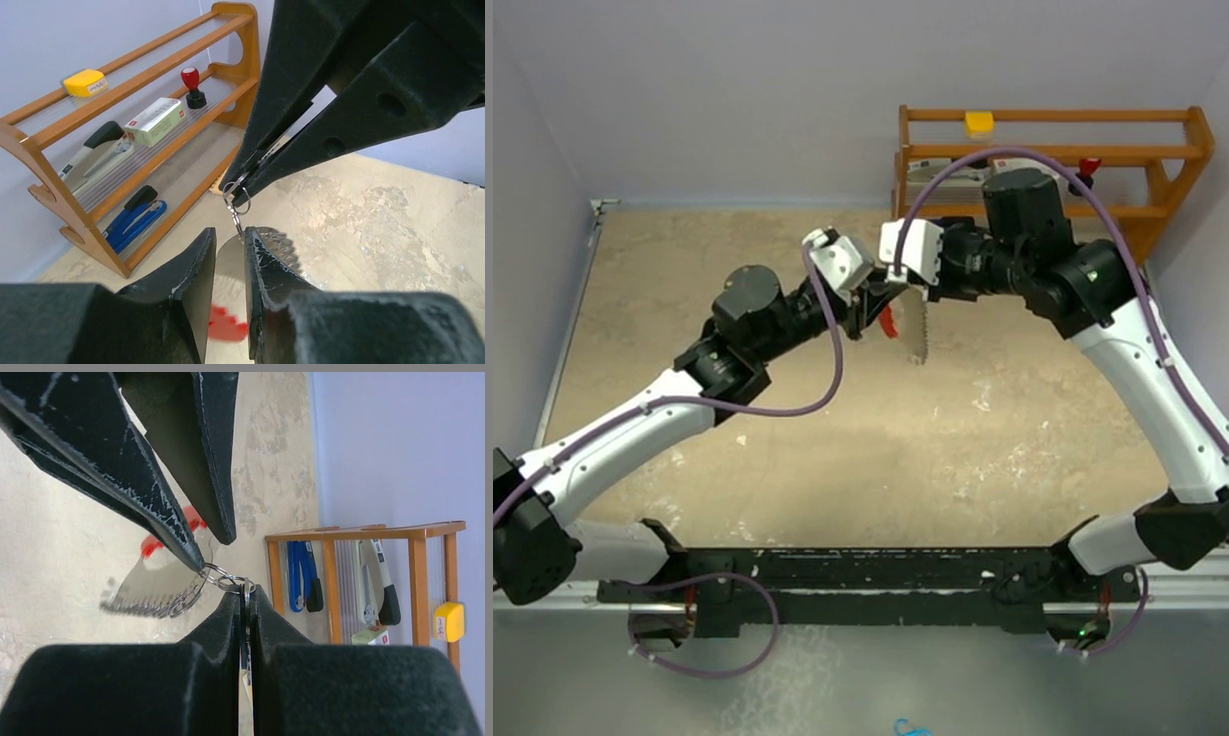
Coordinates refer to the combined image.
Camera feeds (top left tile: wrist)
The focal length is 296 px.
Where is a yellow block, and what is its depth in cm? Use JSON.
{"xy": [83, 81], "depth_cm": 38.5}
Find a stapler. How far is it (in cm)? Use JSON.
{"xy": [99, 152], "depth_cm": 47.6}
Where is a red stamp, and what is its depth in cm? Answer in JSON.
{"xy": [191, 83], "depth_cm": 58.6}
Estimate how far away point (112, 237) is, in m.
0.540
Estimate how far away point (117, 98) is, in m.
0.386
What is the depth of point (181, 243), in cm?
56.4
